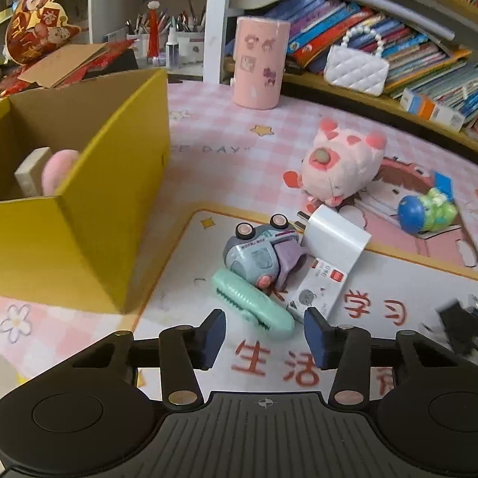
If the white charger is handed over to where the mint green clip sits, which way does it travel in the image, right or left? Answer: left
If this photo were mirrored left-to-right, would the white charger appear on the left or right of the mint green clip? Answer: left
